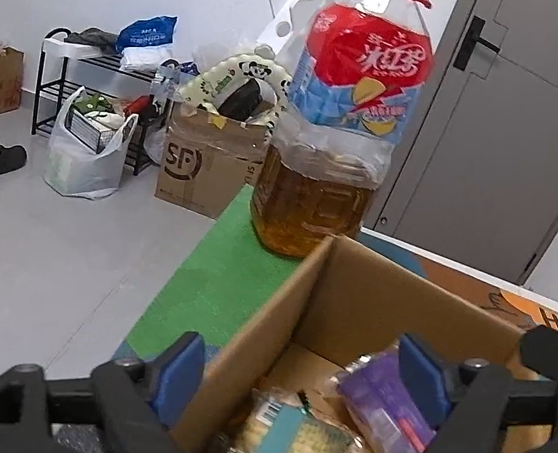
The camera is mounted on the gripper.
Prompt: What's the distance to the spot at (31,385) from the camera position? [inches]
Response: approximately 3.2 inches

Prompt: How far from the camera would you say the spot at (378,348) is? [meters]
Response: approximately 0.314 meters

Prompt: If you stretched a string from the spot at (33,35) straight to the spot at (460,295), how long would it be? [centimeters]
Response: approximately 233.6 centimeters

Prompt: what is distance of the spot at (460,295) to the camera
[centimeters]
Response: approximately 49.3 centimeters

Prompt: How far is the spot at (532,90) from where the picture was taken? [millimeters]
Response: approximately 1648 millimeters

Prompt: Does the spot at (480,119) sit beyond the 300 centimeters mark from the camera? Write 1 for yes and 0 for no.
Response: 0

